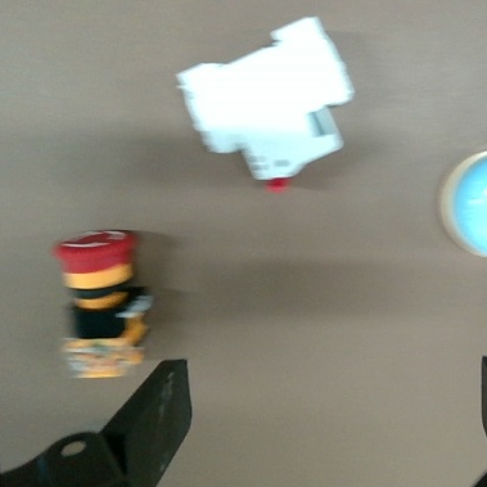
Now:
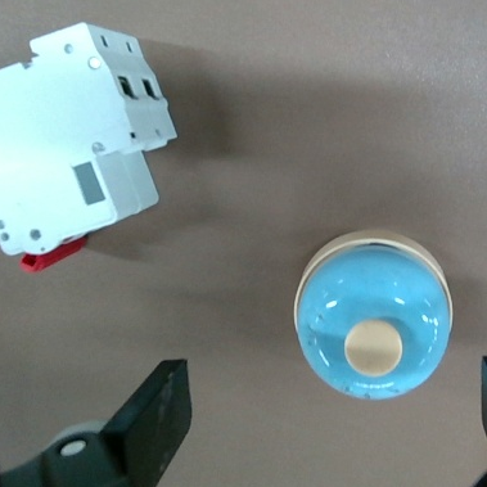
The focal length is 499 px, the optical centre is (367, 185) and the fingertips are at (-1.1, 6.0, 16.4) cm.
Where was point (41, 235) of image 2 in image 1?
[288, 163]
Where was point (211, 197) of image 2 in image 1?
[374, 137]
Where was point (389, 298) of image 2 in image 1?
out of view
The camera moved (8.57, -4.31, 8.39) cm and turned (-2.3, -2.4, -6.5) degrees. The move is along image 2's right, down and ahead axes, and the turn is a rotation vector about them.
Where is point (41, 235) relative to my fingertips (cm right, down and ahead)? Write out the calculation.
Same point in image 1: (288, 163)
Lens distortion: small
Without the rotation = (288, 163) rotated by (2.3, 2.4, 6.5) degrees = (313, 135)
Shift in x = 313 - 41 = 272 px
Pixels from centre = 313 - 367 = -54 px
Depth = (focal length * move right - pixels from centre * move ahead) / shift = (499 * 8.57 - (-54) * 8.39) / 272 = (4276.43 - (-453.06)) / 272 = 4729.49 / 272 = 17.4 cm
Right of the camera = (x - centre x) * depth / focal length = (41 - 367) * 17.4 / 499 = -11.4 cm
Down from the camera = (y - centre y) * depth / focal length = (235 - 185) * 17.4 / 499 = 1.7 cm
From the fingertips = (right, down, depth) - fingertips = (-11.4, 1.7, 17.4) - (-1.1, 6.0, 16.4) = (-10.3, -4.3, 1.0) cm
If I closed now, would that point be between the fingertips? no
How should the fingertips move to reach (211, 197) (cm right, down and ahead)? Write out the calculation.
Same point in image 1: (374, 137)
Lens distortion: small
Without the rotation = (374, 137) rotated by (2.3, 2.4, 6.5) degrees = (402, 119)
Shift in x = 402 - 211 = 191 px
Pixels from centre = 402 - 367 = 35 px
Depth = (focal length * move right - pixels from centre * move ahead) / shift = (499 * 8.57 - 35 * 8.39) / 191 = (4276.43 - 293.65) / 191 = 3982.78 / 191 = 20.9 cm
Right of the camera = (x - centre x) * depth / focal length = (211 - 367) * 20.9 / 499 = -6.5 cm
Down from the camera = (y - centre y) * depth / focal length = (197 - 185) * 20.9 / 499 = 0.5 cm
From the fingertips = (right, down, depth) - fingertips = (-6.5, 0.5, 20.9) - (-1.1, 6.0, 16.4) = (-5.4, -5.5, 4.5) cm
If I closed now, would that point be between the fingertips? no
